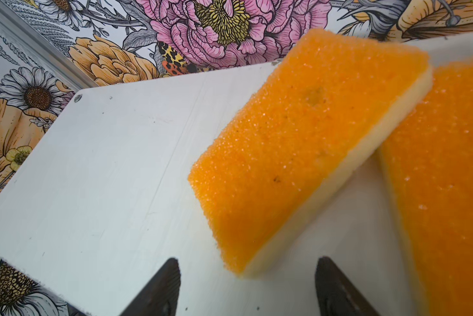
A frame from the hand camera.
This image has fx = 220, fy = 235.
How far should I advance the hand so its fingertips are level with the straddled orange sponge seen at (334, 99) (millimetres)?
Answer:
43
side-to-side offset of the straddled orange sponge seen at (334, 99) from fingertips
[millimetres]
Answer:
right 44
